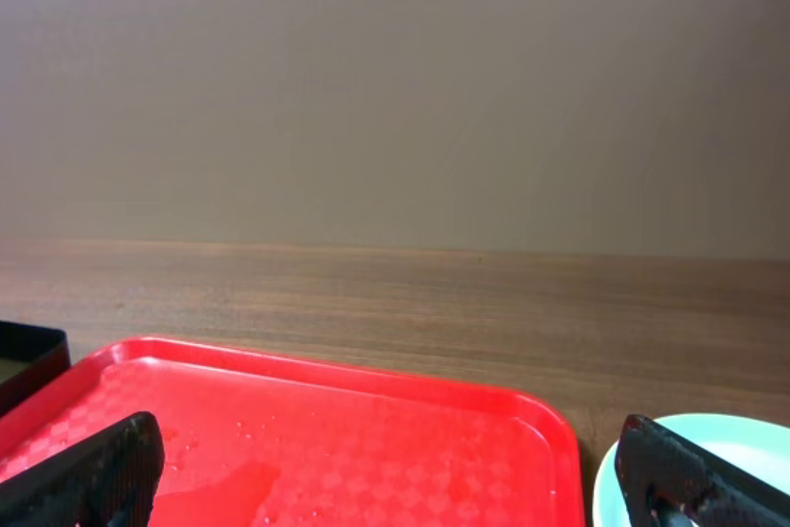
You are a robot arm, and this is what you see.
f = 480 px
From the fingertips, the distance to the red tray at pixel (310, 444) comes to 10.4 inches.
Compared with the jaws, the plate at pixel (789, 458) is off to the right.
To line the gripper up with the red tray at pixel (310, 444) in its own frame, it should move 2.2 inches to the left and 7.3 inches down.
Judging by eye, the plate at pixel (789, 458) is 11.1 inches from the camera.
